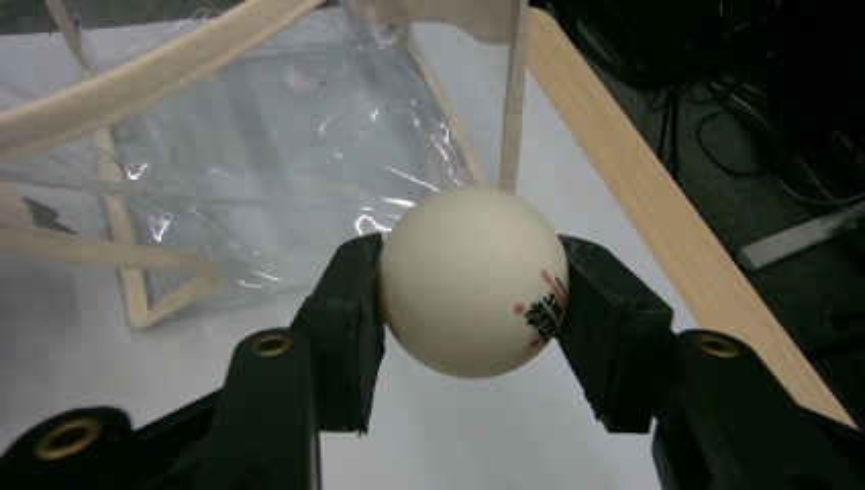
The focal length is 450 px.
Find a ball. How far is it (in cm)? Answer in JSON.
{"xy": [470, 278], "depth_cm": 7.9}
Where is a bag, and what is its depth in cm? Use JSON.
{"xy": [286, 143], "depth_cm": 32.6}
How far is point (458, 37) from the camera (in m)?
0.417
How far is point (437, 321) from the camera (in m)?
0.080
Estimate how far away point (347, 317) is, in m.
0.070
